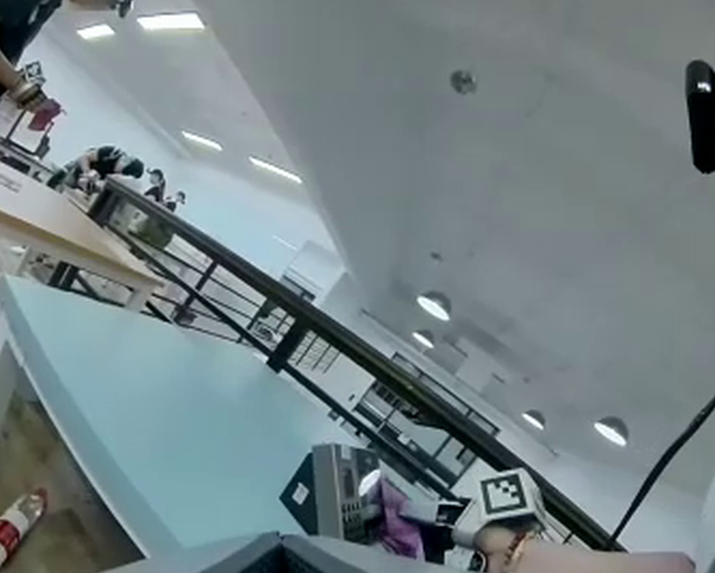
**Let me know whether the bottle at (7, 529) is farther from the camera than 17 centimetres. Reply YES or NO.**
YES

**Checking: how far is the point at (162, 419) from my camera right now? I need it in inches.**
12.6 inches

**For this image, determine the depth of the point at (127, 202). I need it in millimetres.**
1553 millimetres

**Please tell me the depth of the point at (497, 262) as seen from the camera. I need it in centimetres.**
436.7 centimetres

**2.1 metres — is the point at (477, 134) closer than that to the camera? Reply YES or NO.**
NO

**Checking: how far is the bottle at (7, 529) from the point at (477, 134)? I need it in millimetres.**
3931 millimetres

